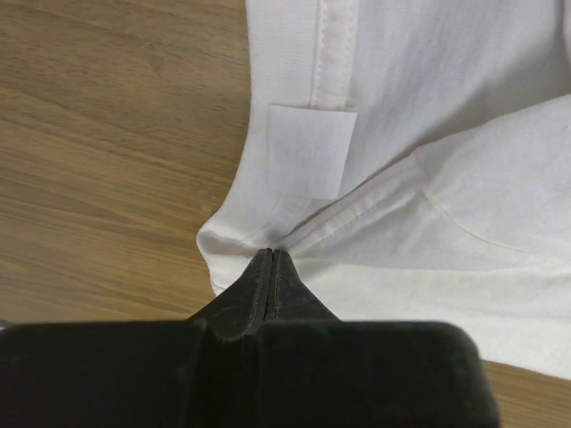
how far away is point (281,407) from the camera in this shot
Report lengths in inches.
1.2 inches
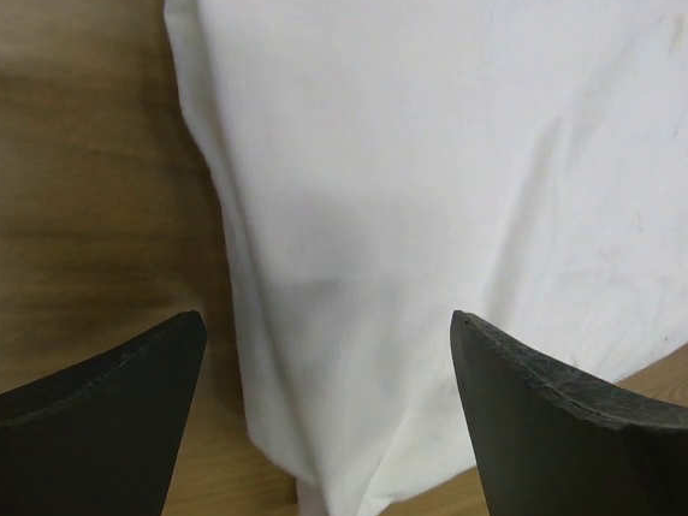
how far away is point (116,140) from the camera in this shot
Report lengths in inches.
5.5 inches
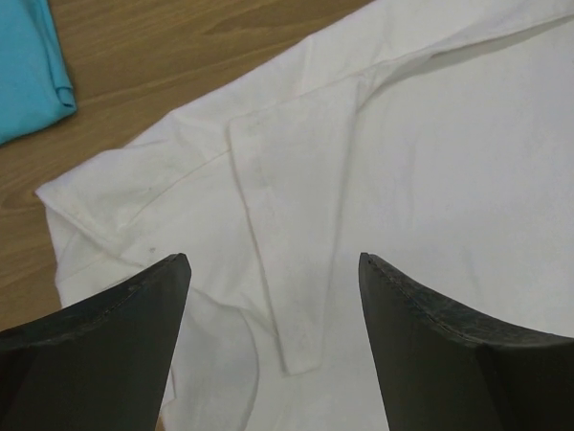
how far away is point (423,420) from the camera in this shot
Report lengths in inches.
3.3 inches
